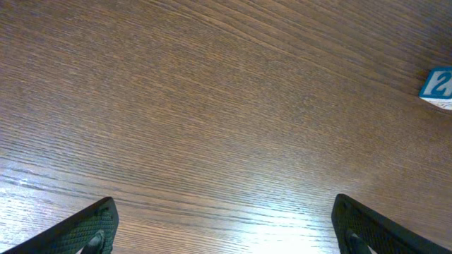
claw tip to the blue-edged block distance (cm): 22.2
